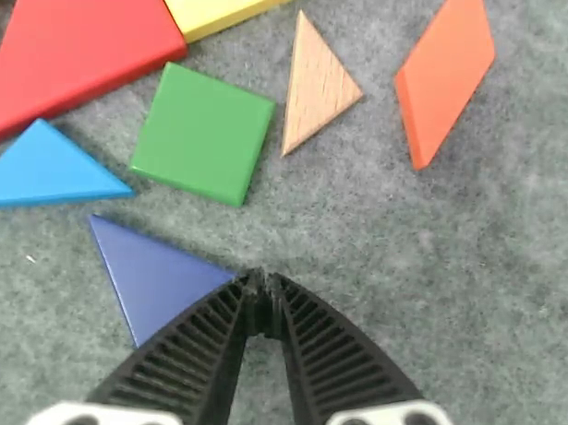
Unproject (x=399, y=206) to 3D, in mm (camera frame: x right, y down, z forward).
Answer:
(40, -2, 146)

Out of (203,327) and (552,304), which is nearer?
(203,327)

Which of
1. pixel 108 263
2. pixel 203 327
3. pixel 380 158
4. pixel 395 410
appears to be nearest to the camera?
pixel 395 410

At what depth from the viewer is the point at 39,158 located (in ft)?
0.40

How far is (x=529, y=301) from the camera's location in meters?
0.15

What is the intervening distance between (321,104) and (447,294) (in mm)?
78

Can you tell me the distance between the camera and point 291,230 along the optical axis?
140 millimetres

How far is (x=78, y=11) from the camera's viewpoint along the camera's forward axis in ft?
0.41

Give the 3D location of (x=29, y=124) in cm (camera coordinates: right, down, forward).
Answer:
(-7.5, -2.6, 12.4)

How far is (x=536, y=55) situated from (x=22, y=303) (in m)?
0.20

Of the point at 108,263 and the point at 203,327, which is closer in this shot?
the point at 203,327

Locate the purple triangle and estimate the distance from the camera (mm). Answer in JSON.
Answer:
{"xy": [150, 272], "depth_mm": 122}

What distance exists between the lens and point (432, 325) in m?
0.14

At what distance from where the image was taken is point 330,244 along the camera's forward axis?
141mm

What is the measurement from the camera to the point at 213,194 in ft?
0.42

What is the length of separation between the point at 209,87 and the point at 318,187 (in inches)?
1.89

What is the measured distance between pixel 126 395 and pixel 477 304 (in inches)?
4.63

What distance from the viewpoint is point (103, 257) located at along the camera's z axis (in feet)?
0.40
